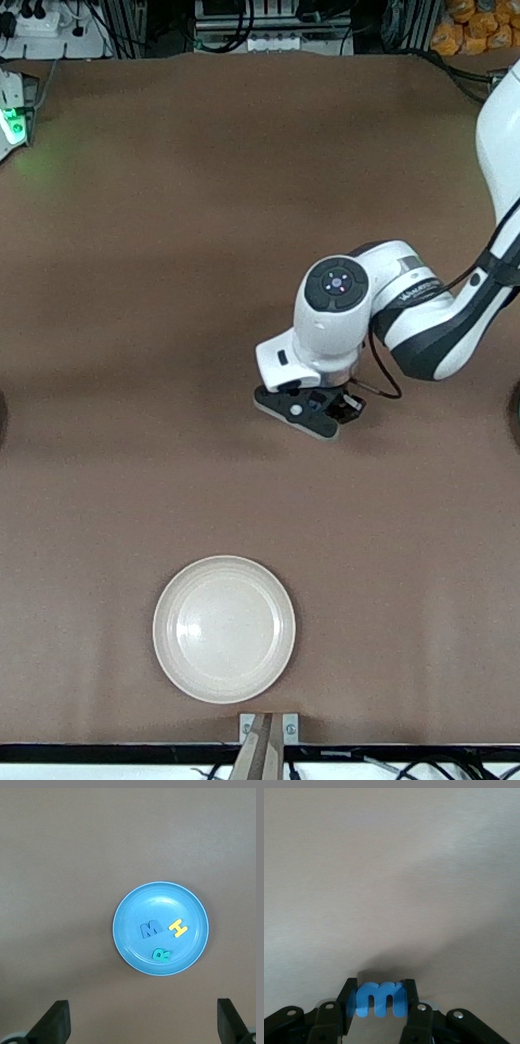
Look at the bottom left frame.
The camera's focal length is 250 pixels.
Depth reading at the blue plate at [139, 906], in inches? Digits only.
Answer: 20.8
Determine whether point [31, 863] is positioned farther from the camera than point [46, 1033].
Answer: yep
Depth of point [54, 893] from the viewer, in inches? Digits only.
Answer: 21.8
